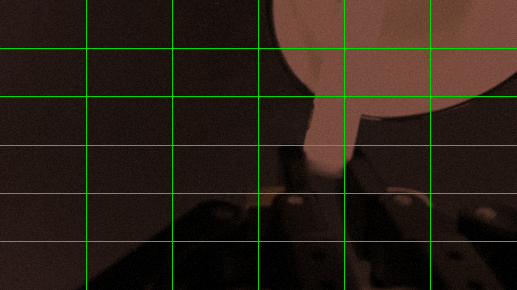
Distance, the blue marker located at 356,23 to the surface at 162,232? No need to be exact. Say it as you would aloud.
Nine centimetres
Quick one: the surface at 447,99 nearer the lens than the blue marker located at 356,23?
Nope
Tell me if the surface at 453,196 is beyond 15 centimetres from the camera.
Yep
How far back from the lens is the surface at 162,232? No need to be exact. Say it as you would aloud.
Eleven centimetres
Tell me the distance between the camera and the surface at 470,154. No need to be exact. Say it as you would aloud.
Thirty-two centimetres
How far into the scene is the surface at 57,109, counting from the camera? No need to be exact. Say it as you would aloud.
Twenty-seven centimetres
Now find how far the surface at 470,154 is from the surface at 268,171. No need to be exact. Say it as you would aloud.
Thirteen centimetres
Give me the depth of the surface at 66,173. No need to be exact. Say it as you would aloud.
Thirty-one centimetres
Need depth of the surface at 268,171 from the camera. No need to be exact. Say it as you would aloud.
Thirty-two centimetres
